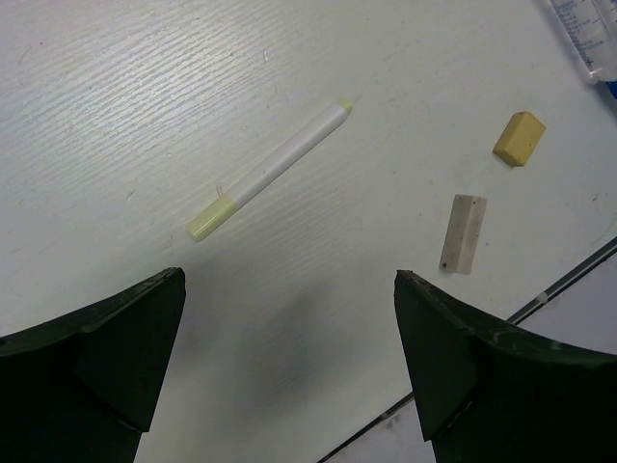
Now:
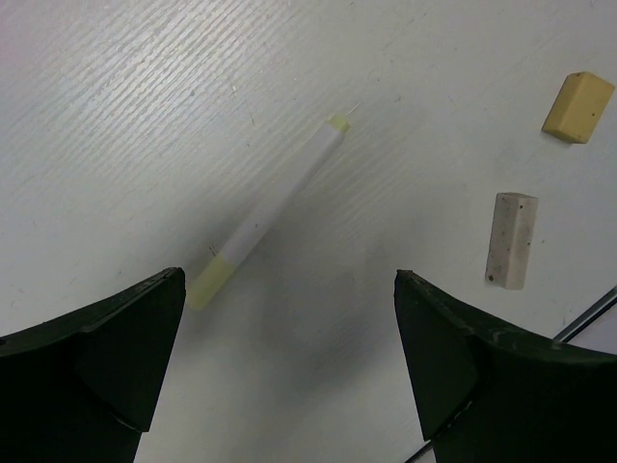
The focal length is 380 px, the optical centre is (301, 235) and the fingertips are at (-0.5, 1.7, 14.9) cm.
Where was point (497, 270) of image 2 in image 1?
[450, 257]
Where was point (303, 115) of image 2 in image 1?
[316, 94]
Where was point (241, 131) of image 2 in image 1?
[264, 94]
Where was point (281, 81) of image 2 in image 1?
[303, 63]
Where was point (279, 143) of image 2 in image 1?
[293, 111]
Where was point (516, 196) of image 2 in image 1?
[470, 196]
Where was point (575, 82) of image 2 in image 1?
[519, 118]
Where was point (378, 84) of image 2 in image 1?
[377, 85]
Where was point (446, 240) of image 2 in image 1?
[412, 226]
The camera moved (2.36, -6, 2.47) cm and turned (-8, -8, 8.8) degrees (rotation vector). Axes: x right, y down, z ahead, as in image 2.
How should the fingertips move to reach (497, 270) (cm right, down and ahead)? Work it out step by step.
In image 1: (450, 257)
Lens distortion: small
Without the rotation = (450, 257) rotated by (8, 8, -8.8) degrees = (514, 175)
Parallax in y = 175 − 270 = -95 px
Pixels from centre = 175 − 235 = -60 px
Depth = (focal length × move down − pixels from centre × move ahead) / parallax = (380 × (-6) − (-60) × 2.47) / (-95) = (-2280 − (-148.2)) / (-95) = -2131.8 / (-95) = 22.4 cm
Right of the camera ≈ 11.7 cm
Down from the camera ≈ 2.1 cm
Offset = (right, down, depth) − fingertips = (11.7, 2.1, 22.4) − (-0.5, 1.7, 14.9) = (12.2, 0.4, 7.5) cm
Would closing now pinch that exact spot? no
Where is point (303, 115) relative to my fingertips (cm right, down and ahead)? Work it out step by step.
In image 1: (316, 94)
Lens distortion: small
Without the rotation = (316, 94) rotated by (8, 8, -8.8) degrees = (344, 23)
Parallax in y = 23 − 115 = -92 px
Pixels from centre = 23 − 235 = -212 px
Depth = (focal length × move down − pixels from centre × move ahead) / parallax = (380 × (-6) − (-212) × 2.47) / (-92) = (-2280 − (-523.64)) / (-92) = -1756.36 / (-92) = 19.1 cm
Right of the camera = (x − centre x) × depth / focal length = (303 − 301) × 19.1 / 380 = 0.1 cm
Down from the camera = (y − centre y) × depth / focal length = (115 − 235) × 19.1 / 380 = -6.0 cm
Offset = (right, down, depth) − fingertips = (0.1, -6.0, 19.1) − (-0.5, 1.7, 14.9) = (0.6, -7.7, 4.2) cm
Would closing now pinch that exact spot? no
